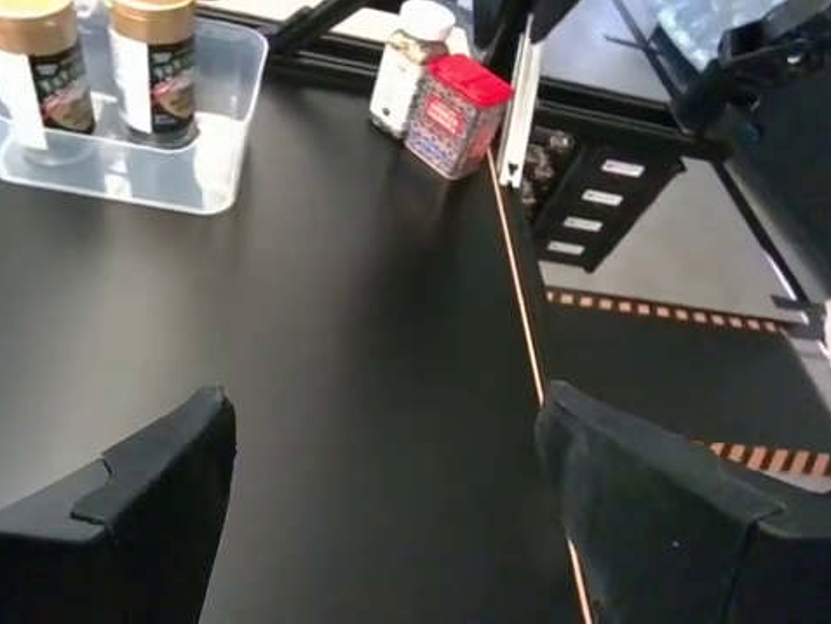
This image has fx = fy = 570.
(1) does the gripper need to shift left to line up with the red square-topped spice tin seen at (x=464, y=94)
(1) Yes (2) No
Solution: 2
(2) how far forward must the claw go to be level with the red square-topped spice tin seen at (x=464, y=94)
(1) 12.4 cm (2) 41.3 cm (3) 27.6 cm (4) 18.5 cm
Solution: 2
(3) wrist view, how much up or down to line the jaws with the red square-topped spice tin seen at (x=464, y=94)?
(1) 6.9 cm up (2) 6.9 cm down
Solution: 1
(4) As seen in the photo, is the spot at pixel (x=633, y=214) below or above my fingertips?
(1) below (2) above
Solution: 2
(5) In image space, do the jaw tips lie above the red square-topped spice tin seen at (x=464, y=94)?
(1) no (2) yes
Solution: 1
